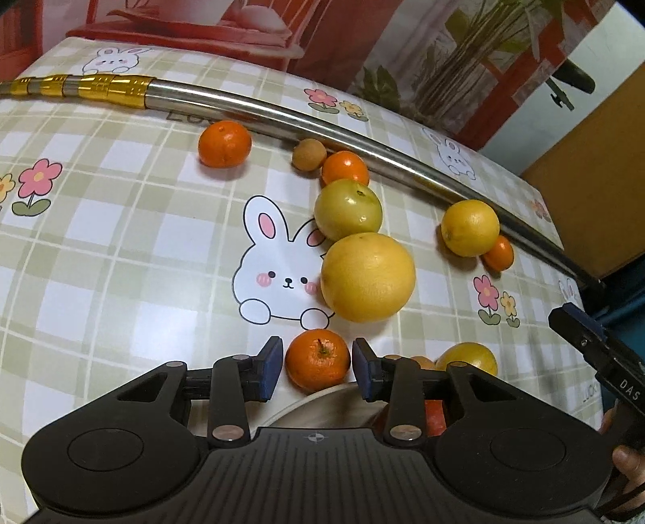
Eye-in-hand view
How far off is the small orange tangerine near [317, 360] from the lemon near [469, 228]?
[A] 10.4cm [B] 18.1cm
=> B
How much jaw opening does the small brown fruit near [309, 154] require?
[A] 6.2cm [B] 3.0cm [C] 12.9cm
=> B
Depth-wise, the lemon near [469, 228] or the small orange tangerine near [317, 360]: which comes first?
[A] the small orange tangerine [B] the lemon
=> A
